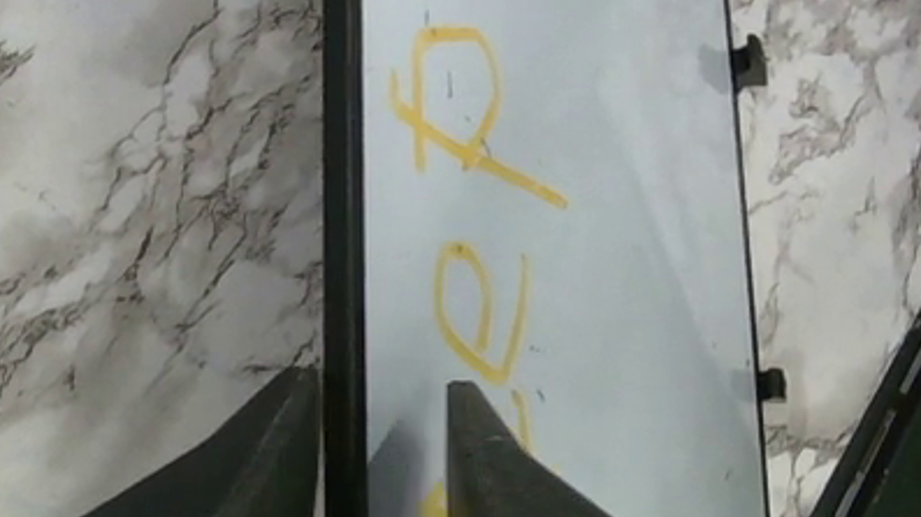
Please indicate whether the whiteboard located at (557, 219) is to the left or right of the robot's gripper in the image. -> right
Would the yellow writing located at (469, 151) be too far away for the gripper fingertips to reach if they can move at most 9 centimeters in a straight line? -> no
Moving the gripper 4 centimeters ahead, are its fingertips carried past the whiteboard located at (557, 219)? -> no
